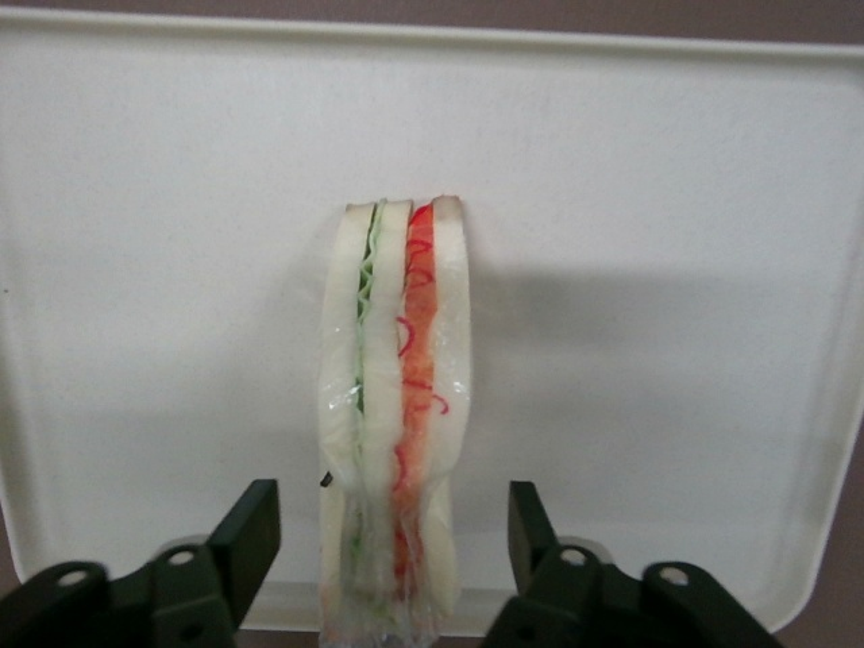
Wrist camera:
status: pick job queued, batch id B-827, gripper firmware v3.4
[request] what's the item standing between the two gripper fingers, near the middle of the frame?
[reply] a wrapped sandwich
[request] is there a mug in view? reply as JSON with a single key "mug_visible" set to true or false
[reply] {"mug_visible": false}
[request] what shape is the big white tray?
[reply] rectangular with rounded corners
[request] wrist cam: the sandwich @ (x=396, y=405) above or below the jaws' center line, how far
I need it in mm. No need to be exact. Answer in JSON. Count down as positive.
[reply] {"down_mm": -31}
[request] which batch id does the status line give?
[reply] B-827
